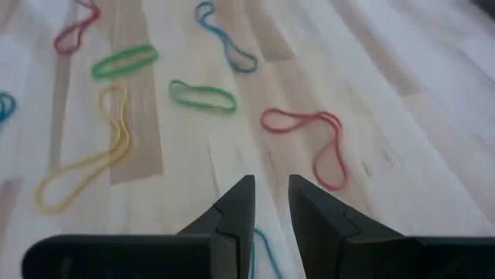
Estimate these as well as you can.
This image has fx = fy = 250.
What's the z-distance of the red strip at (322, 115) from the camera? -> It's 26.6 cm away.
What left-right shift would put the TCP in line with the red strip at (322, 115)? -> Looks like 6.7 cm right.
